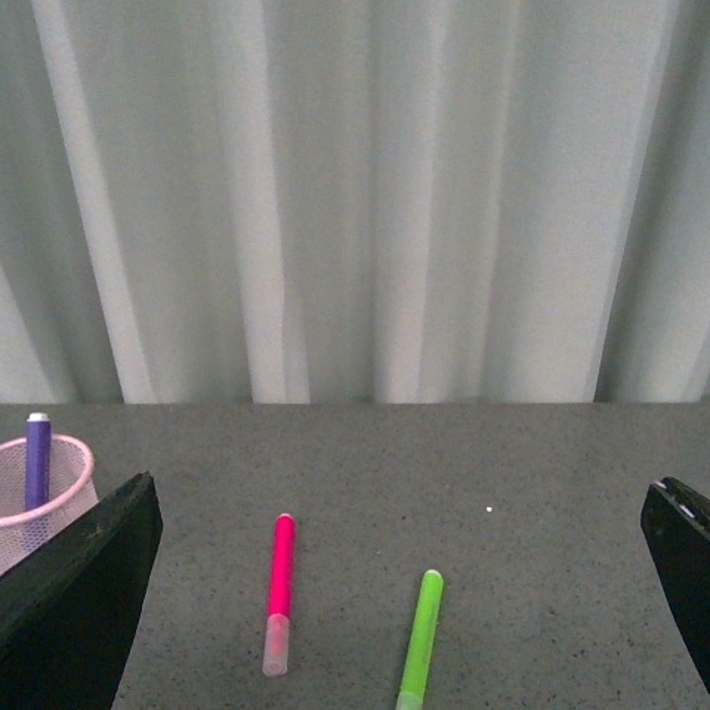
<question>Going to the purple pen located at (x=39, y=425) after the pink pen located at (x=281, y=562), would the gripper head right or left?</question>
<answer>left</answer>
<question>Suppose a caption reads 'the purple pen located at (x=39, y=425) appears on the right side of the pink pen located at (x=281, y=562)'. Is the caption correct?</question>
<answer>no</answer>
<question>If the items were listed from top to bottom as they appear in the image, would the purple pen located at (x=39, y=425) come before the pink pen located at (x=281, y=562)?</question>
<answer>yes</answer>
